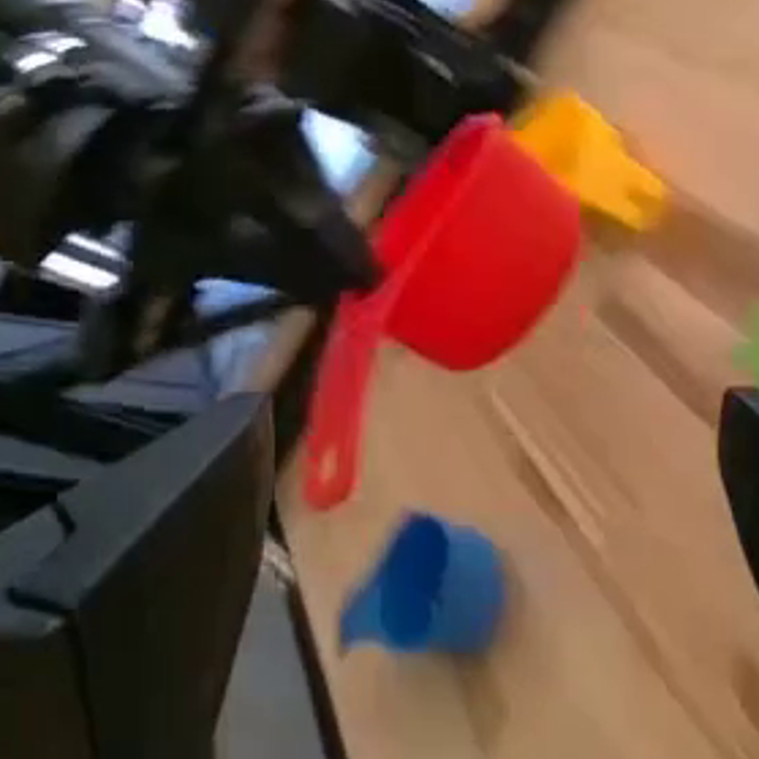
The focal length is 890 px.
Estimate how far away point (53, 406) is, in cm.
68.4
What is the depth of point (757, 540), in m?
0.096
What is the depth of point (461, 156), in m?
0.313
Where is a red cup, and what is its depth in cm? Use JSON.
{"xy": [480, 227], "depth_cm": 27.2}
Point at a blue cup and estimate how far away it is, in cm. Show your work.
Location: (425, 602)
Edge pixels: (421, 515), (421, 648)
Size in pixels = 648 - 515 = 133 px
Physical size: about 7.0 cm
Distance from the camera = focal length * physical size / size in pixels = 890 * 7.0 / 133 = 46.8 cm
